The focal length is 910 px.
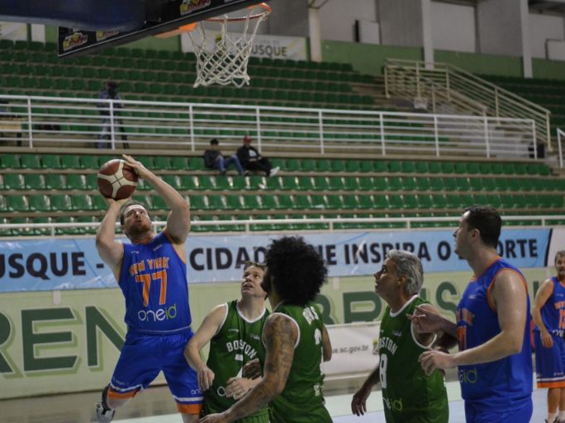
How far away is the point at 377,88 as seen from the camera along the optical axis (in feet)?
81.1

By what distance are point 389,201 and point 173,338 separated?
38.6 ft

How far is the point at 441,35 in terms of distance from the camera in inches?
1119

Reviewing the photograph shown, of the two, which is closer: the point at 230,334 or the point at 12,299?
the point at 230,334

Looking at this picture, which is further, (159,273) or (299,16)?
(299,16)

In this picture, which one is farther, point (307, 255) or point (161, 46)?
point (161, 46)

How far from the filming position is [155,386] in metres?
13.4

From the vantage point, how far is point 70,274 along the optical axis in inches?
495

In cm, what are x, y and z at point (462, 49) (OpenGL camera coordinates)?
(564, 511, -2878)

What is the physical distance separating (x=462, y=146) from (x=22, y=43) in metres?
10.7

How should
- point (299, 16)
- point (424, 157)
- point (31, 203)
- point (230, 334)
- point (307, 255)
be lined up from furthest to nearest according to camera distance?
point (299, 16) > point (424, 157) > point (31, 203) > point (230, 334) > point (307, 255)

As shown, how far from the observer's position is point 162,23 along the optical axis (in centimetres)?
715

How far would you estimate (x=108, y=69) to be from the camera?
20644 millimetres

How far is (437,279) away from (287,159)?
184 inches

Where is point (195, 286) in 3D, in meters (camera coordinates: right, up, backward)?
(-1.27, -1.10, -13.35)

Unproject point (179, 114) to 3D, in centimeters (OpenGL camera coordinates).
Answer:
(-225, 213, -2001)

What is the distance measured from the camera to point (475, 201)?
19.2 m

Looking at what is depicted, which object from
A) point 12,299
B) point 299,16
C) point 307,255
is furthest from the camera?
point 299,16

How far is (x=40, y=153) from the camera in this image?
16.4 metres

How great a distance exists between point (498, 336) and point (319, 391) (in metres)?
0.94

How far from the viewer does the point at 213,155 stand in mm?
17096

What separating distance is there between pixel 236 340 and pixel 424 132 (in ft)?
56.2

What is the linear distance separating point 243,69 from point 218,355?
7733 mm
